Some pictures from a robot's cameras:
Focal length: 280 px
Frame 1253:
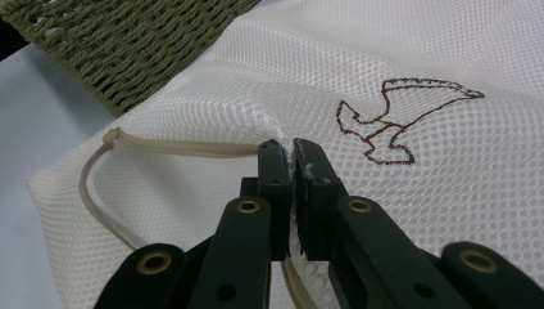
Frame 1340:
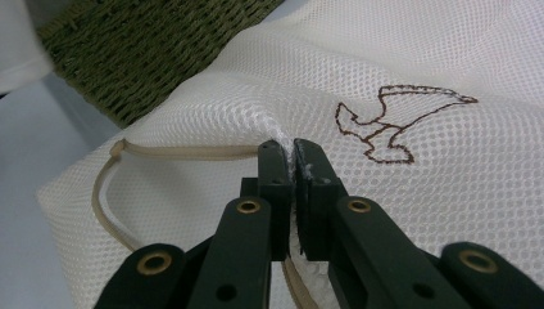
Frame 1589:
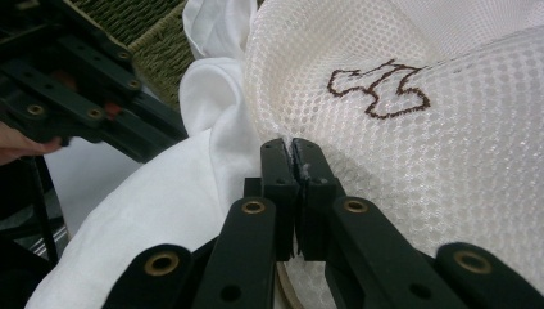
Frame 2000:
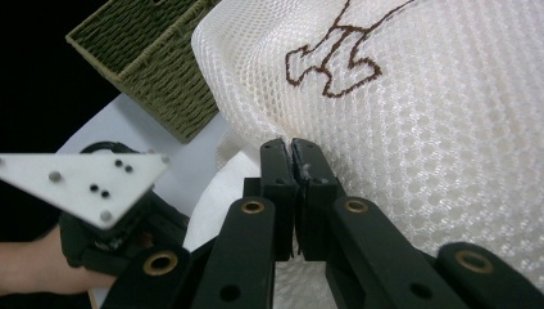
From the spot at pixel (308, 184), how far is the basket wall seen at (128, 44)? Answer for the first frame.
221 millimeters.
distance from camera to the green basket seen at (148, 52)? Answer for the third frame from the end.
244 millimeters.
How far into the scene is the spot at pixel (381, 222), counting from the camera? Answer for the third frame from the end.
67 millimeters.
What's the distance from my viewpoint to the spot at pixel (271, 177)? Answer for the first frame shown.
82 millimeters.
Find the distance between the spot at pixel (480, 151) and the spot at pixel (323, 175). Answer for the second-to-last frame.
70 millimeters.
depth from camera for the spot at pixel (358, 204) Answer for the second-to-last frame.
74 millimeters.
